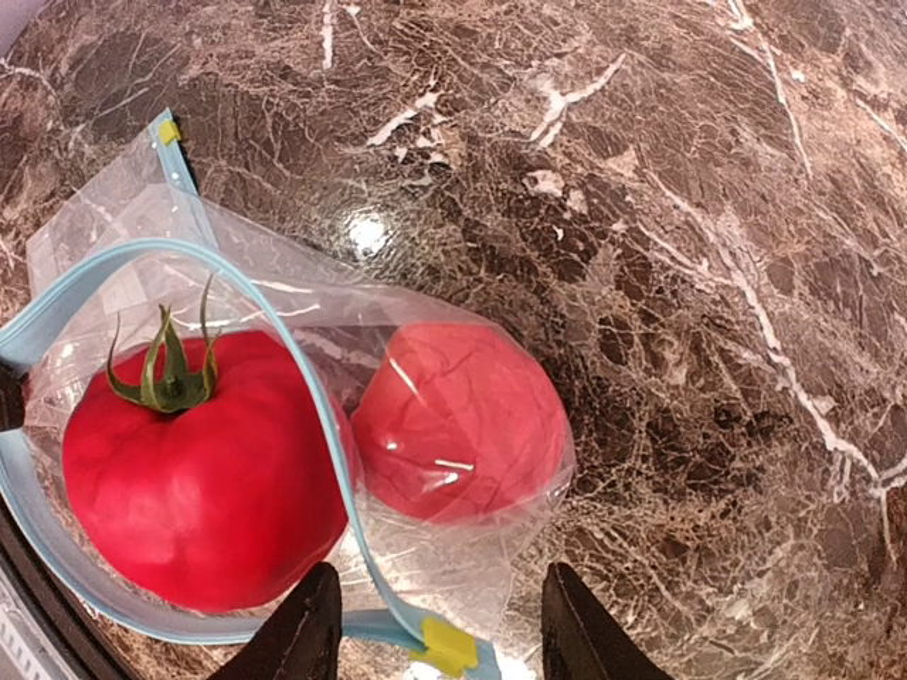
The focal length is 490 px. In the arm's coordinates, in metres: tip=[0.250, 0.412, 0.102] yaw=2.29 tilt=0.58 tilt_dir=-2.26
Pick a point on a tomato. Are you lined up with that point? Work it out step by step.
Tomato: at (203, 489)
Spot straight below the gripper: (467, 504)
Error right in the picture: about -0.045 m
Error up in the picture: about 0.022 m
Picture right, in the arm's axes = (cos(yaw), sin(yaw)) = (cos(2.29), sin(2.29)) = (-0.659, 0.752)
Picture up, in the arm's axes = (-sin(yaw), cos(yaw)) = (-0.752, -0.659)
Move = error right * picture right + error up * picture up = -0.045 * (-0.659, 0.752) + 0.022 * (-0.752, -0.659) = (0.013, -0.048) m
Target = tip + move = (0.250, 0.412) + (0.013, -0.048) = (0.263, 0.364) m
Distance to move = sqrt(0.013^2 + (-0.048)^2) = 0.050 m
Lined up (within 0.02 m)? 0.050 >= 0.02, so no
